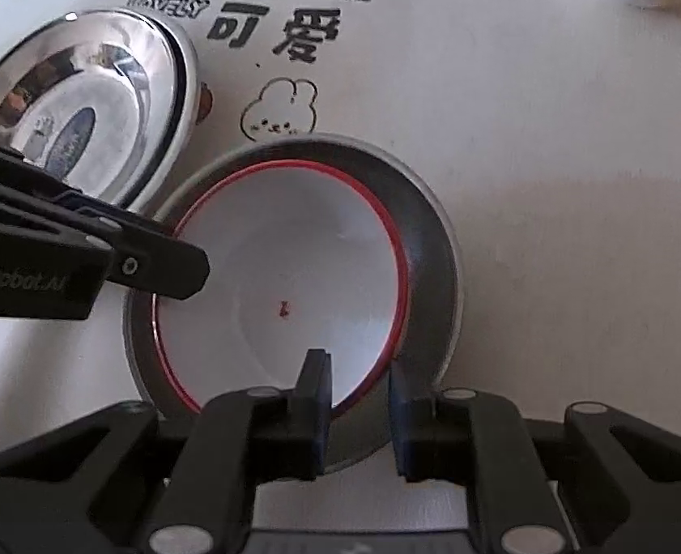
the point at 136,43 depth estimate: 303 mm.
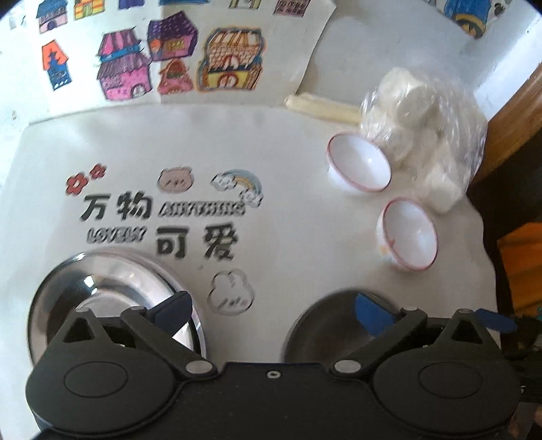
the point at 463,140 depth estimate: 241 mm.
